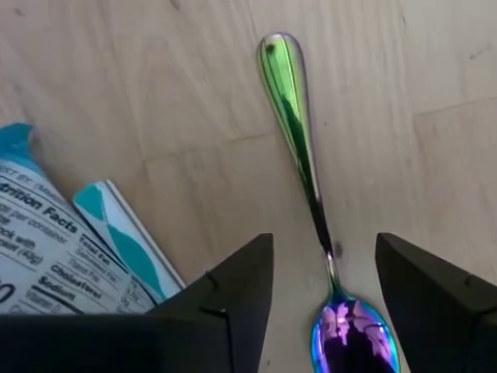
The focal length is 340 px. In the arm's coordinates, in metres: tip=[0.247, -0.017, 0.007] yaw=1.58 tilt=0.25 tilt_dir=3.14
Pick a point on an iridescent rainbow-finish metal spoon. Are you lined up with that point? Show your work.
Iridescent rainbow-finish metal spoon: at (305, 155)
Going straight down, the gripper lands at: (321, 237)
Error right in the picture ≈ -0.006 m
Error up in the picture ≈ 0.028 m
Picture right, in the arm's axes = (cos(yaw), sin(yaw)) = (cos(1.58), sin(1.58)) = (-0.009, 1.000)
Picture up, in the arm's axes = (-sin(yaw), cos(yaw)) = (-1.000, -0.009)
Move = error right × picture right + error up × picture up = -0.006 × (-0.009, 1.000) + 0.028 × (-1.000, -0.009) = (-0.028, -0.006) m
Target = tip + move = (0.247, -0.017) + (-0.028, -0.006) = (0.219, -0.023) m
Length of the move = √((-0.028)² + (-0.006)²) = 0.029 m
Lined up (within 0.02 m)? 0.029 ≥ 0.02, so no
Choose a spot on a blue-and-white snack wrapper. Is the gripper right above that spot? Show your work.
Blue-and-white snack wrapper: at (30, 244)
Going straight down, the gripper lands at: (321, 237)
Error right in the picture ≈ -0.081 m
Error up in the picture ≈ 0.005 m, after correcting for the viewing angle (in raw pixels, the point is below the landing spot)
Picture right, in the arm's axes = (cos(yaw), sin(yaw)) = (cos(1.58), sin(1.58)) = (-0.009, 1.000)
Picture up, in the arm's axes = (-sin(yaw), cos(yaw)) = (-1.000, -0.009)
Move = error right × picture right + error up × picture up = -0.081 × (-0.009, 1.000) + 0.005 × (-1.000, -0.009) = (-0.004, -0.081) m
Target = tip + move = (0.247, -0.017) + (-0.004, -0.081) = (0.243, -0.098) m
Length of the move = √((-0.004)² + (-0.081)²) = 0.081 m
Lined up (within 0.02 m)? 0.081 ≥ 0.02, so no
